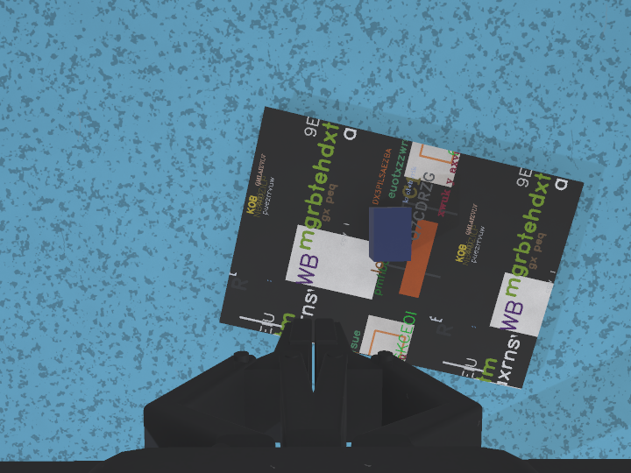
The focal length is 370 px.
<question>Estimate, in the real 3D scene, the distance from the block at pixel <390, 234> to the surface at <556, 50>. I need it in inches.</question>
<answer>roughly 7.1 inches</answer>
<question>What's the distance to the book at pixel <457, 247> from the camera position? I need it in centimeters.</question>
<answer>roughly 26.7 centimeters</answer>
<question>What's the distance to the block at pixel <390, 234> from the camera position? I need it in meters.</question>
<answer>roughly 0.244 meters</answer>
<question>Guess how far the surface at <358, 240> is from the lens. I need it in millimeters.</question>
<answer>roughly 266 millimeters</answer>
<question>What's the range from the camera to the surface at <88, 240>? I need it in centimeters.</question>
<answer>roughly 27.7 centimeters</answer>
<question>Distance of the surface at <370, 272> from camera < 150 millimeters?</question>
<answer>no</answer>
